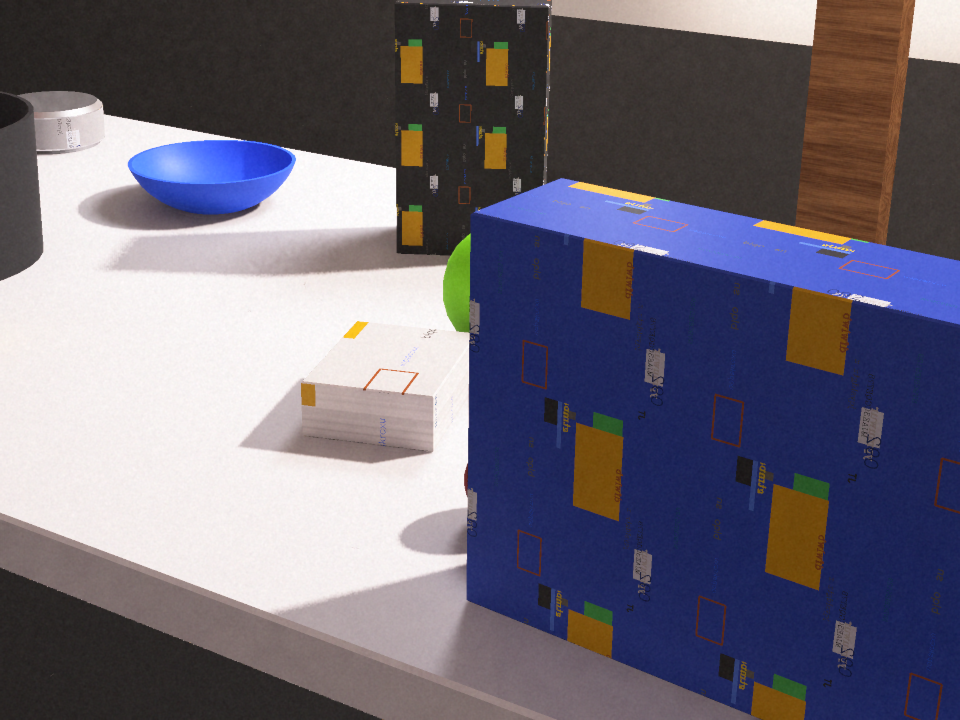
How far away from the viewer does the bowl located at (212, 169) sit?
approximately 116 centimetres
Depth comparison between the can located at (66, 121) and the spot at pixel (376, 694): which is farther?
the can located at (66, 121)
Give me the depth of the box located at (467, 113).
approximately 98 centimetres
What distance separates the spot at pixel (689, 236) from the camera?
approximately 53 centimetres
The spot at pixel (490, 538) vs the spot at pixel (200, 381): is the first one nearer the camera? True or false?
true
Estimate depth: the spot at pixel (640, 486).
approximately 55 centimetres
